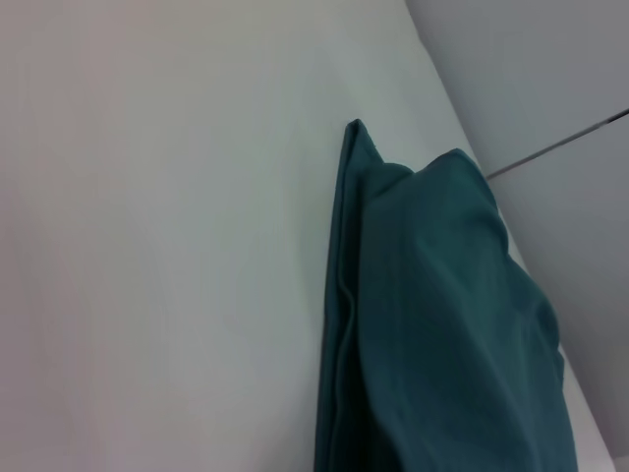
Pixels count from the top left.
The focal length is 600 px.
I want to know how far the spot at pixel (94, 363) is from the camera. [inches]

~5.9 in

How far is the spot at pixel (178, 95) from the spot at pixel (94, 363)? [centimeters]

~12.5 cm

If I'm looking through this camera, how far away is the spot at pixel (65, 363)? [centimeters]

~14.4 cm

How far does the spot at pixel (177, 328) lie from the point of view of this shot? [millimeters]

~180 mm

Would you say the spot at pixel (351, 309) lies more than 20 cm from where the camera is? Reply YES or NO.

YES

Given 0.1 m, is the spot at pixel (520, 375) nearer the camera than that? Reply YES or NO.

NO

